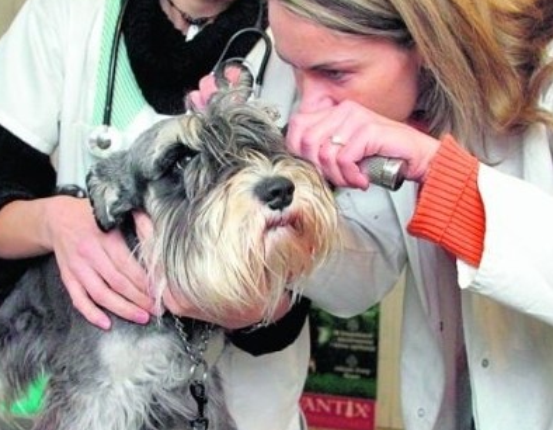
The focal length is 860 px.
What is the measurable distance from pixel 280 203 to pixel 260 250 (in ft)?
0.22

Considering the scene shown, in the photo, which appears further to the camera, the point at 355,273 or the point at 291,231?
the point at 355,273

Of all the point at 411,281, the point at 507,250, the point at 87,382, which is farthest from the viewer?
the point at 411,281

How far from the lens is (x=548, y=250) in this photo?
0.96m

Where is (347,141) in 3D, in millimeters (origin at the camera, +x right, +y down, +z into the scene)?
(86, -89, 1037)

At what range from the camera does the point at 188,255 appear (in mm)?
1060

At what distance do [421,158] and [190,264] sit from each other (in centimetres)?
31

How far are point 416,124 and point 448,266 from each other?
9.3 inches

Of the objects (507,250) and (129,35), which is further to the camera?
(129,35)

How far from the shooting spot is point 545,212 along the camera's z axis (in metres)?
0.97

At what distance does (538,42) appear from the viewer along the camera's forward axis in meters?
1.16

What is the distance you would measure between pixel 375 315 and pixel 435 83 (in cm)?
247

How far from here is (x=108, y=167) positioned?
116 centimetres

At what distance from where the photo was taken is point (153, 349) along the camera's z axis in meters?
1.17

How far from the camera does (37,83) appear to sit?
1.36 metres

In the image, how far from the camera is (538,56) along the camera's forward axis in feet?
3.76

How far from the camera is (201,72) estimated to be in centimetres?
136

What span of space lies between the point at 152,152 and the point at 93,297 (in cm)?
21

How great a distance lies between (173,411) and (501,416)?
0.47 metres

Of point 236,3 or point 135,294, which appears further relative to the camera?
point 236,3

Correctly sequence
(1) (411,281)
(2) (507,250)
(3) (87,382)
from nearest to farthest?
(2) (507,250) → (3) (87,382) → (1) (411,281)

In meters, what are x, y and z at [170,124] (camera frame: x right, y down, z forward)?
(-0.14, -0.12, 1.12)

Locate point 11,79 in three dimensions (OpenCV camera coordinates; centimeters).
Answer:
(-42, -21, 136)
